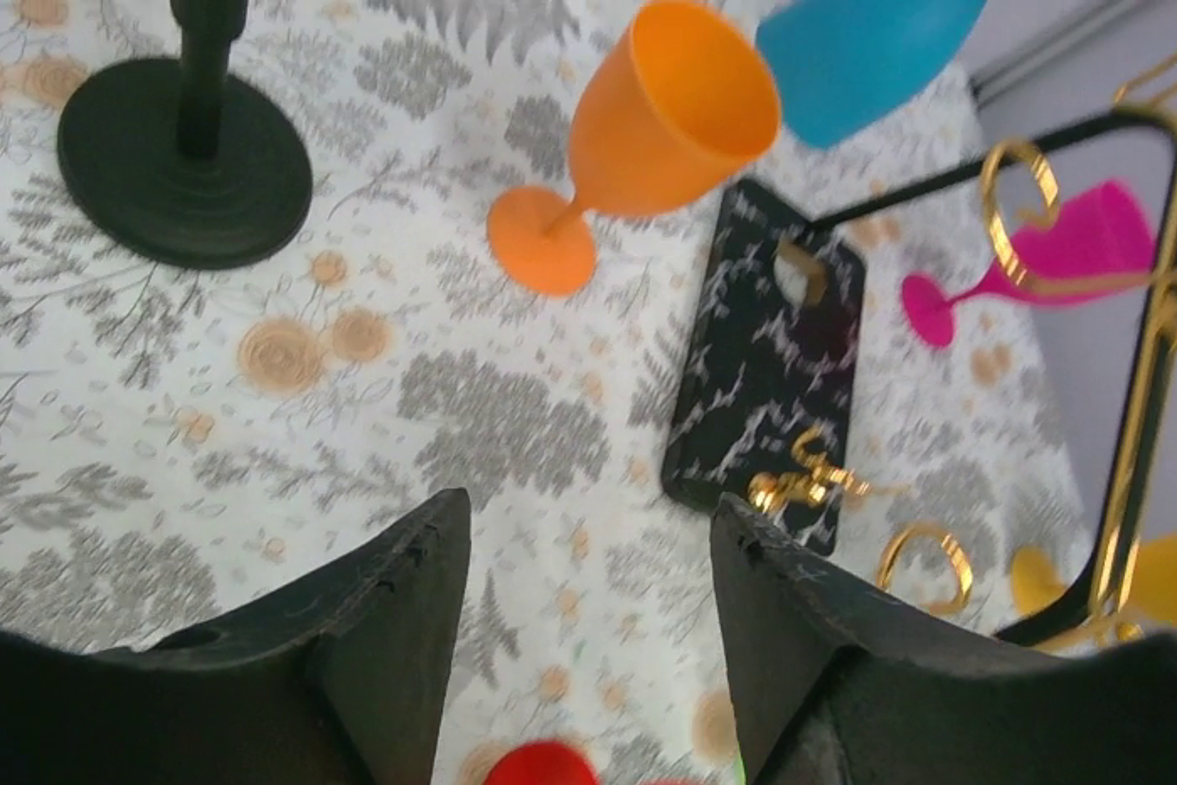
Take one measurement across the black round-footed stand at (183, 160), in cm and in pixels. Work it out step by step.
Real span ≈ 10.7 cm
Edges: (143, 59), (226, 269)
Apparent span = √((226 - 143)² + (269 - 59)²) = 226 px
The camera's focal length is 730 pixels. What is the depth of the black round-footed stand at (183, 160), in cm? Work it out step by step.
Depth = focal length · real span / apparent span = 730 · 10.7 / 226 = 34.6 cm
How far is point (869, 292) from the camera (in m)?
0.618
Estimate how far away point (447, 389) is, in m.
0.400
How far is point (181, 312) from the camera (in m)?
0.340
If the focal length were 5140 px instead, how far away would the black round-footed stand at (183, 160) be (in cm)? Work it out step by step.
Depth = focal length · real span / apparent span = 5140 · 10.7 / 226 = 243.4 cm
